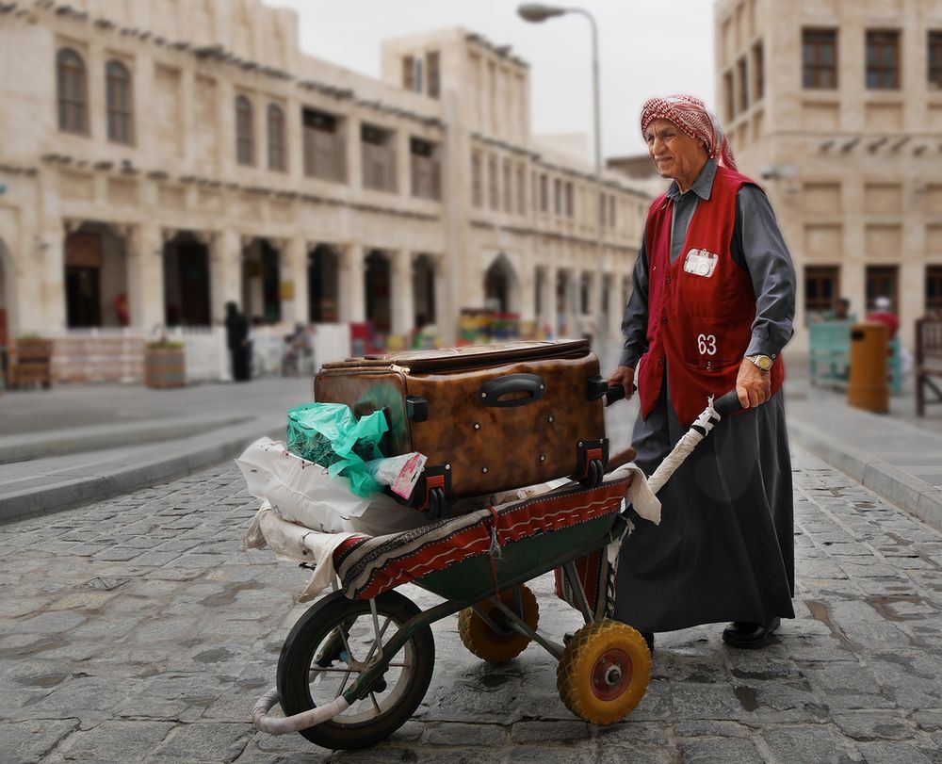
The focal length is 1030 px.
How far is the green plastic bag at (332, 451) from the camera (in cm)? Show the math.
Opposite edges: (286, 430), (388, 430)
Actual size ≈ 29.3 cm
Size in pixels = 388 − 286 = 102 px
Distance from the camera = focal length × actual size ÷ size in pixels = 1030 × 29.3 ÷ 102 = 295.9 cm
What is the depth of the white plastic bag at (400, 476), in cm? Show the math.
Opposite edges: (367, 463), (414, 487)
Actual size ≈ 14.4 cm
Size in pixels = √((414 − 367)² + (487 − 463)²) = 53 px
Distance from the camera = focal length × actual size ÷ size in pixels = 1030 × 14.4 ÷ 53 = 279.8 cm
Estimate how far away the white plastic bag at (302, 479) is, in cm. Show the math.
Opposite edges: (236, 460), (356, 531)
Actual size ≈ 40.5 cm
Size in pixels = √((356 − 236)² + (531 − 460)²) = 139 px
Distance from the camera = focal length × actual size ÷ size in pixels = 1030 × 40.5 ÷ 139 = 300.1 cm
